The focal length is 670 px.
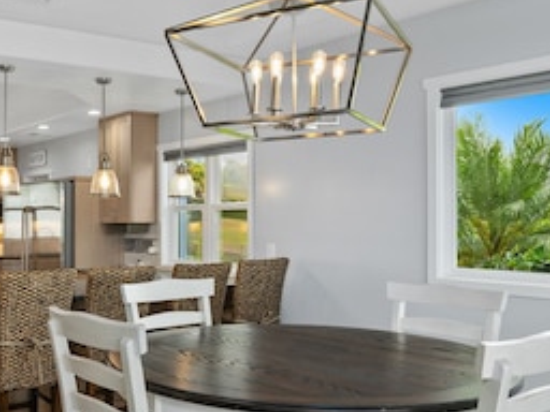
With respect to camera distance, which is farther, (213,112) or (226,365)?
(213,112)

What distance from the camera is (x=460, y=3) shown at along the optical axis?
4128 millimetres

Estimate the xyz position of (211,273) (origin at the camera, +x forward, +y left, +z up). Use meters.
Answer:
(4.31, 0.42, -0.44)

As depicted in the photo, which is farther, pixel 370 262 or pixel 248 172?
pixel 248 172

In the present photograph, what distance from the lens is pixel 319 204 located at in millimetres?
4883

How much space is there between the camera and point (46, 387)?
3.90 m

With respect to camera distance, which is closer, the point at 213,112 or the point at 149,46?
the point at 149,46

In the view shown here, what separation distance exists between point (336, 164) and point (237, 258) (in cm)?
151

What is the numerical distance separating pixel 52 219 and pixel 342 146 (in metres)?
3.29

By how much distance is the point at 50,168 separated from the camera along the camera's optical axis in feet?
27.2

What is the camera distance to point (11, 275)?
3.31 meters

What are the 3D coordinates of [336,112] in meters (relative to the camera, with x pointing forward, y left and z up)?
(1.94, -0.15, 0.25)

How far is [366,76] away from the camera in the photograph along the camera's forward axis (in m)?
4.71

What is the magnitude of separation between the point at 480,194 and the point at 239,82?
2.14m

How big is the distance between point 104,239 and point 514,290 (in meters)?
3.91

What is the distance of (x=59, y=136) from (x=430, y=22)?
5175 millimetres

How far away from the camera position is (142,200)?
20.6 ft

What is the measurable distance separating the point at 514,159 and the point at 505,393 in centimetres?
282

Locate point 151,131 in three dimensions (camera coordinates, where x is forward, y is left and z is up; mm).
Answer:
(6376, 1201, 705)

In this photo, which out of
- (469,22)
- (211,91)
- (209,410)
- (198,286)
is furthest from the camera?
(211,91)

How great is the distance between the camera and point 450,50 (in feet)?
13.8

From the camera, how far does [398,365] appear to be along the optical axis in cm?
220

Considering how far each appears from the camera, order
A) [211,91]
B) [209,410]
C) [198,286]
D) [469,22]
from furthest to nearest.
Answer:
[211,91] → [469,22] → [198,286] → [209,410]
